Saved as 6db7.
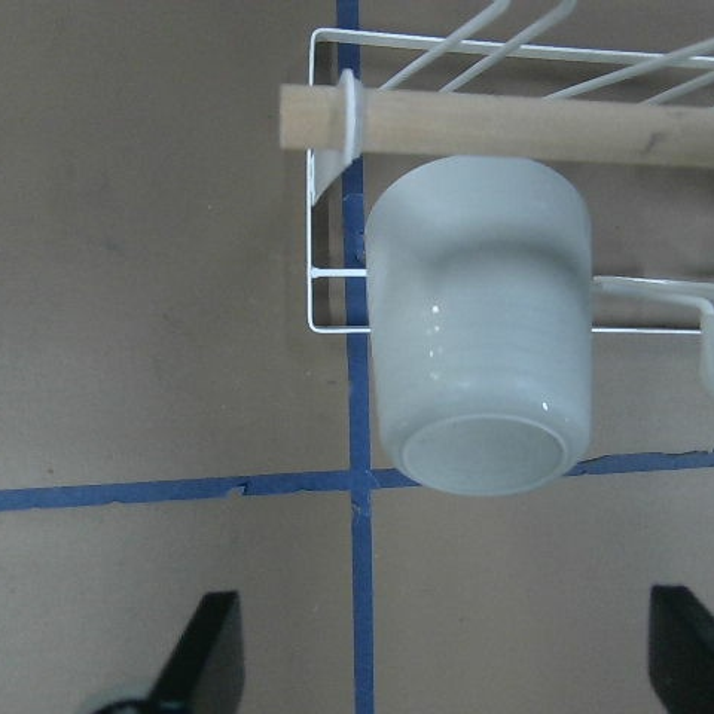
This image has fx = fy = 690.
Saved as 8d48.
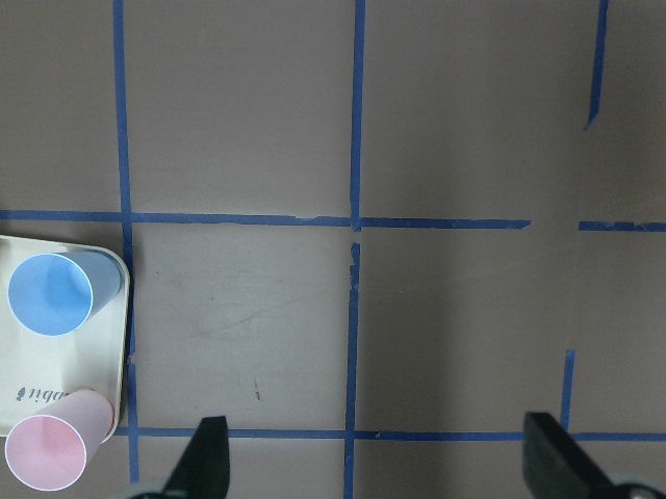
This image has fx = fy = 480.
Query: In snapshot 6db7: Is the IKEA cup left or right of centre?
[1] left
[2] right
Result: 2
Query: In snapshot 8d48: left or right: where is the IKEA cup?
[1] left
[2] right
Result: 1
